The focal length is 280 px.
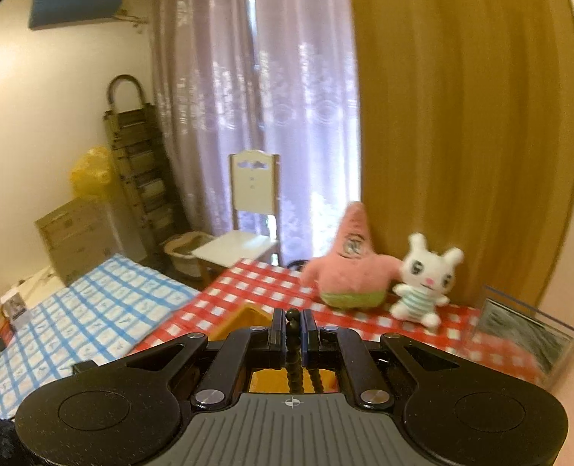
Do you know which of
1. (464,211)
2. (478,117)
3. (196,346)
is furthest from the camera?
(464,211)

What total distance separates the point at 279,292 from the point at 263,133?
1.190 meters

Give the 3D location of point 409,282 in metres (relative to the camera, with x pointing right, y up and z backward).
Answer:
(0.261, -0.103, -0.553)

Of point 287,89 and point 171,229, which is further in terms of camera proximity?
point 171,229

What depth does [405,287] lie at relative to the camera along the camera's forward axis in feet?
1.835

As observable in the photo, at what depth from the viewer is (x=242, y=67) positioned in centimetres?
148.7

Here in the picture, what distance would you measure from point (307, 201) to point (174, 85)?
1.365 metres

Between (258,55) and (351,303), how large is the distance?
1.488 m

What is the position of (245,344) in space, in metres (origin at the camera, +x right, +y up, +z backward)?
(-0.013, -0.034, -0.082)

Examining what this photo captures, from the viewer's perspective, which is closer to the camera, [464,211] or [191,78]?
[464,211]

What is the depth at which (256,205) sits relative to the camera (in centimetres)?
176.9

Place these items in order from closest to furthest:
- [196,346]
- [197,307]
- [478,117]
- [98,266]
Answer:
1. [196,346]
2. [478,117]
3. [197,307]
4. [98,266]

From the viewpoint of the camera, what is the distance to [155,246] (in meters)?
2.147

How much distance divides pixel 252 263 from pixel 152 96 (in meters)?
2.022

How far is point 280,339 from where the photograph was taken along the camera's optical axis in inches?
3.66

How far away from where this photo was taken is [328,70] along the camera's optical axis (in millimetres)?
1318

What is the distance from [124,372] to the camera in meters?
0.058

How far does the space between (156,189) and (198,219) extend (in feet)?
1.501

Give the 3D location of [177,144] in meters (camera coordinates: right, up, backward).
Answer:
(-0.876, 0.717, -2.073)

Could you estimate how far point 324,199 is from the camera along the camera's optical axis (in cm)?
162.7

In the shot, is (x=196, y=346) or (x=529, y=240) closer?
(x=196, y=346)

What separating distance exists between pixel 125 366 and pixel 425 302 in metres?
0.590

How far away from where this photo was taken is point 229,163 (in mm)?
1778
